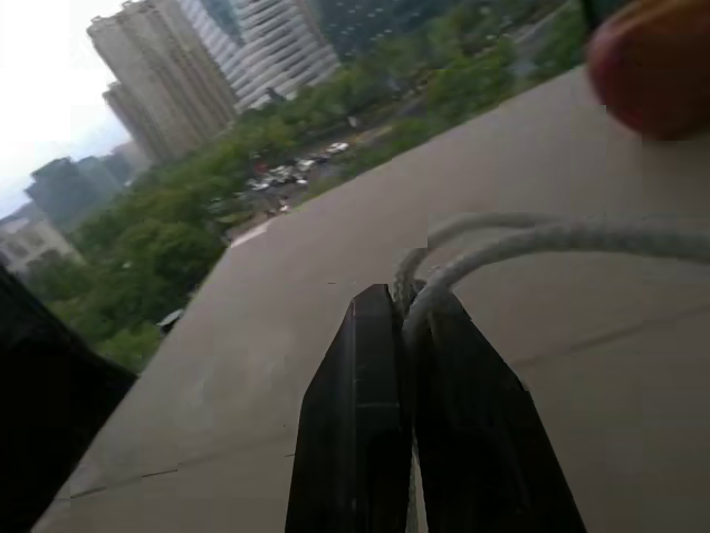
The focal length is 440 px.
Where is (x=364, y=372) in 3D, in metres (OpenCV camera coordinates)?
(0.001, 0.016, 0.066)

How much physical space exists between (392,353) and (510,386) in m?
0.02

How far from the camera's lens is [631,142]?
275 mm

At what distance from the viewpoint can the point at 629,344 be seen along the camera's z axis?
0.522 ft

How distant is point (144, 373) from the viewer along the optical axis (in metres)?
0.41

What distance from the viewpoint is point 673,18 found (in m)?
0.23

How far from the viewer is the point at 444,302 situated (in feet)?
0.26

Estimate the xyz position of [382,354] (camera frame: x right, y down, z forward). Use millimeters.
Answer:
(4, 14, 69)

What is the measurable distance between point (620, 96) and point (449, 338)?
27.1cm

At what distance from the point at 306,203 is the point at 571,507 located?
550 mm

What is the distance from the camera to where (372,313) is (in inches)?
3.06

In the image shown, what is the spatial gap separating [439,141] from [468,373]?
457 millimetres

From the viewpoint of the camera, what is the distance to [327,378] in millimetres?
69

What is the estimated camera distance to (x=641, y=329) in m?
0.16

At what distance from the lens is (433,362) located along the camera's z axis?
0.07m

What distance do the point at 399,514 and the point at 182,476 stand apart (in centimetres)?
23.8

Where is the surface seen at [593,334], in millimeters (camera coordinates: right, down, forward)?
(93, 27, 170)
